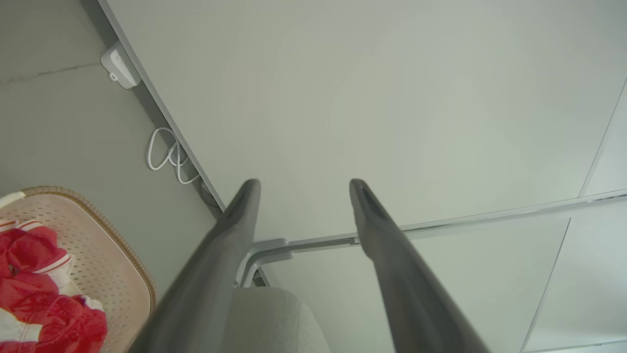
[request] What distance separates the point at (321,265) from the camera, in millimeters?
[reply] 996 mm
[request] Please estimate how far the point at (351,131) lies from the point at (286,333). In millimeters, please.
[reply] 541 mm
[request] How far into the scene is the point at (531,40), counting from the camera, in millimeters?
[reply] 530 mm
